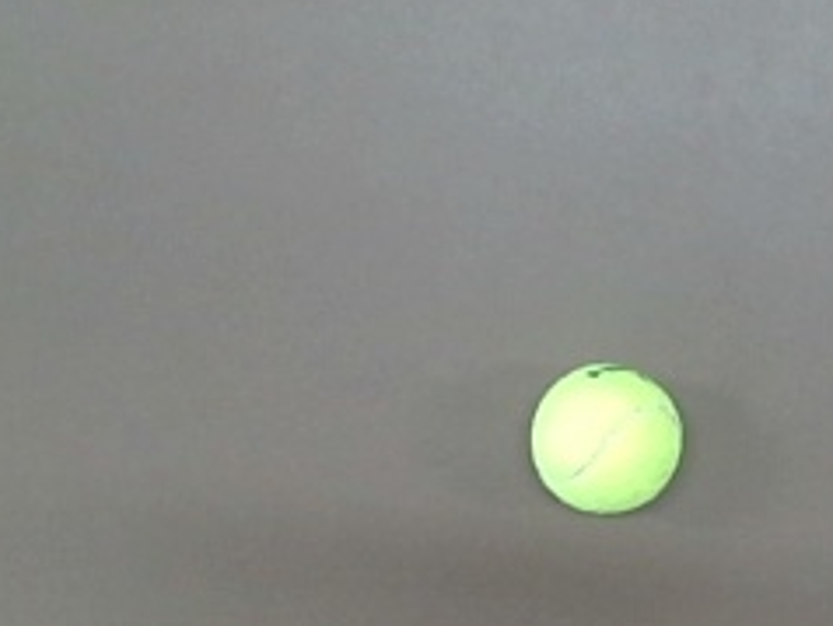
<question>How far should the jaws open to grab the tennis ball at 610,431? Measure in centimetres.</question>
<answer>6.5 centimetres</answer>
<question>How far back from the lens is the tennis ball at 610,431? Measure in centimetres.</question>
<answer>58.7 centimetres</answer>
